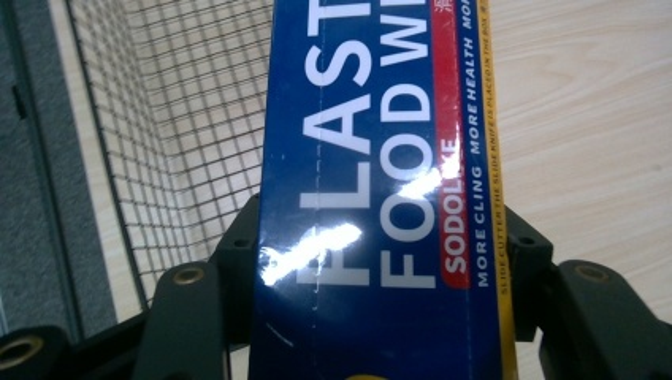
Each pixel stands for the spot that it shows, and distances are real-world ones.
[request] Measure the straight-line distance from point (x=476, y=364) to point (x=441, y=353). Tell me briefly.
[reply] I get 0.006 meters.
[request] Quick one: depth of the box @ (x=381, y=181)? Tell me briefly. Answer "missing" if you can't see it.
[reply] Estimated at 0.070 meters.
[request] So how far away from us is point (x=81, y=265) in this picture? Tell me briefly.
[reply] The depth is 0.890 meters.
